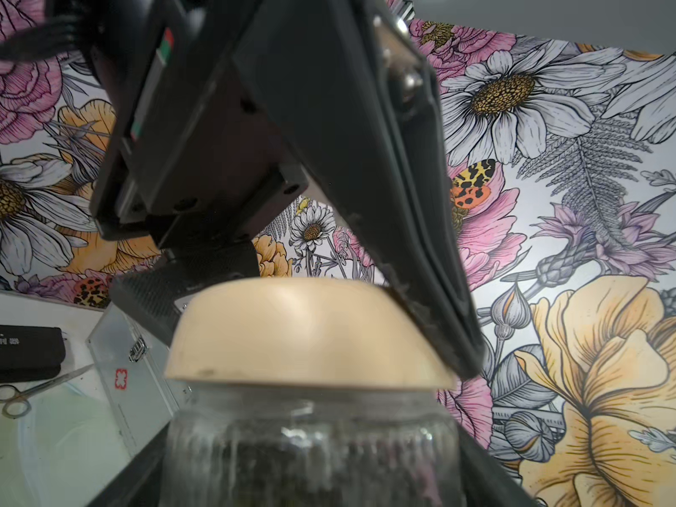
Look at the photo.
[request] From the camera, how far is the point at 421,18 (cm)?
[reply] 68.0 centimetres from the camera.
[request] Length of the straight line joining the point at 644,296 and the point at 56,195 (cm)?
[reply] Just about 87.7 centimetres.
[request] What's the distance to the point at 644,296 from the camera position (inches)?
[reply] It's roughly 14.5 inches from the lens.
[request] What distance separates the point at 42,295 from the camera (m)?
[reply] The point at 42,295 sits about 0.524 metres away.
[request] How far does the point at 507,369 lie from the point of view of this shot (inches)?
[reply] It's about 15.8 inches away.
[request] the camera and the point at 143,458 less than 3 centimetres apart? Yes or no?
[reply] No
